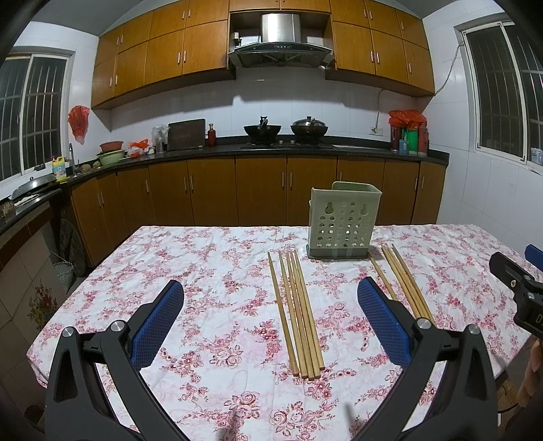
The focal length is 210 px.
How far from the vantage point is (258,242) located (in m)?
0.477

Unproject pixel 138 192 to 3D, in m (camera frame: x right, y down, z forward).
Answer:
(-1.161, -0.248, 1.568)

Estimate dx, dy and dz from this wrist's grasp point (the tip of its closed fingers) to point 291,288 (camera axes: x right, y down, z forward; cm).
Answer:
(3.4, 7.7, 19.9)

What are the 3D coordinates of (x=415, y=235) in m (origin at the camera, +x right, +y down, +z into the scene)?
(0.409, 0.044, 0.491)

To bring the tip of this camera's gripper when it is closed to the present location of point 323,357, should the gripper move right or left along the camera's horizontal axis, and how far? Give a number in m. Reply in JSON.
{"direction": "right", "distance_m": 0.063}

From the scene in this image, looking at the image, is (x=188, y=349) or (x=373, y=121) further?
(x=373, y=121)

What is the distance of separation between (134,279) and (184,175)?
1350 mm

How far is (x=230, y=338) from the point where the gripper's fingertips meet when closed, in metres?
0.166

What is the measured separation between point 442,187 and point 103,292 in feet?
7.759

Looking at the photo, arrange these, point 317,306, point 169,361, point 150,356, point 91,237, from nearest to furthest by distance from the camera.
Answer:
point 150,356 → point 169,361 → point 317,306 → point 91,237

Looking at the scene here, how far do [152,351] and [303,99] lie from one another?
84.84 inches

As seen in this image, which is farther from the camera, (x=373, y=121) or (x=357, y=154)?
(x=373, y=121)

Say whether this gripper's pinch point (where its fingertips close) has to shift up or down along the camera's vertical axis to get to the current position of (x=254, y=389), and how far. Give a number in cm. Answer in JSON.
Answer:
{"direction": "down", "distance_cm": 14.6}

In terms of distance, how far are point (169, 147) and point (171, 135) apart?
12.6cm

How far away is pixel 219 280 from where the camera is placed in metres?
0.348

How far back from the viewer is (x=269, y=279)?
35.3cm

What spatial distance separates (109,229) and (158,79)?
4.640 ft

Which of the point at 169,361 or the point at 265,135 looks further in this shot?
the point at 265,135

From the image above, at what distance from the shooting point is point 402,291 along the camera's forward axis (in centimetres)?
29.8

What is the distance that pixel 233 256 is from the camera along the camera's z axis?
1.379ft

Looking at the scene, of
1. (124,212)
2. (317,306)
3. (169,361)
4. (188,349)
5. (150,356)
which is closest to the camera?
(150,356)

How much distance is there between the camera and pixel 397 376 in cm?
15.9

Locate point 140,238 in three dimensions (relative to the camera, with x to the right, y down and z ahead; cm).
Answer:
(-34.8, 4.9, 48.2)

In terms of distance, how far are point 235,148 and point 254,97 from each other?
68.1 centimetres

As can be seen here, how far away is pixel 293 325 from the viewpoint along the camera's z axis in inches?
10.16

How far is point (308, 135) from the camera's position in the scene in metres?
1.600

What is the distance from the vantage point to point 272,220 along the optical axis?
1.660 metres
